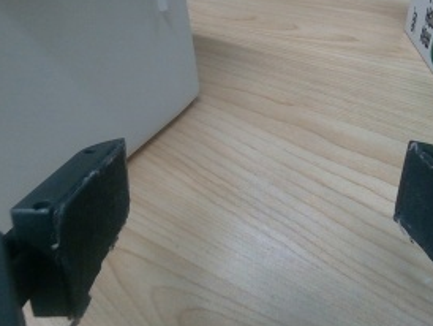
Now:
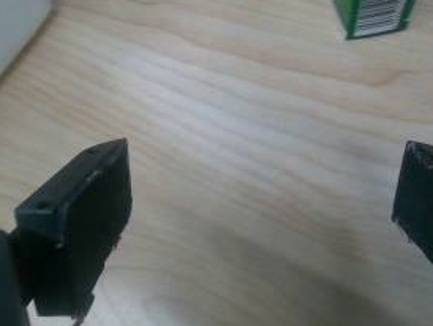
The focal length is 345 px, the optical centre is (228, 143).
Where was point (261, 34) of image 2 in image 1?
[402, 145]
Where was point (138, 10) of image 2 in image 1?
[276, 107]
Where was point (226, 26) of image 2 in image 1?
[365, 133]
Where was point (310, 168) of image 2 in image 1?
out of view
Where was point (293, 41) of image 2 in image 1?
out of view
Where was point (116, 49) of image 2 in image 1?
[256, 137]
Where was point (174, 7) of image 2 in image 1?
[311, 110]
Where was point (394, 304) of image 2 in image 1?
out of view
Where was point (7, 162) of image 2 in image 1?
[143, 222]
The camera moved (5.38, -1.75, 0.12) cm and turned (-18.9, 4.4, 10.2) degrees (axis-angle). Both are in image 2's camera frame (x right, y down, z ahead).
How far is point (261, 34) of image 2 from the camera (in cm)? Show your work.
Match in image 1: (402, 145)
Lens distortion: small
With the camera's turn undone = (402, 145) rotated by (18.9, -4.4, -10.2) degrees = (368, -1)
Parallax in x = 368 - 261 = 107 px
Pixels from centre = 368 - 228 = 140 px
Depth = (focal length · move right - pixels from centre · move ahead) / parallax = (345 · 5.38 - 140 · 0.12) / 107 = (1856.1 - 16.8) / 107 = 1839.3 / 107 = 17.2 cm
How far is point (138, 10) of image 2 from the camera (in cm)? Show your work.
Match in image 1: (276, 107)
Lens distortion: small
With the camera's turn undone = (276, 107) rotated by (18.9, -4.4, -10.2) degrees = (234, -22)
Parallax in x = 234 - 138 = 96 px
Pixels from centre = 234 - 228 = 6 px
Depth = (focal length · move right - pixels from centre · move ahead) / parallax = (345 · 5.38 - 6 · 0.12) / 96 = (1856.1 - 0.72) / 96 = 1855.38 / 96 = 19.3 cm
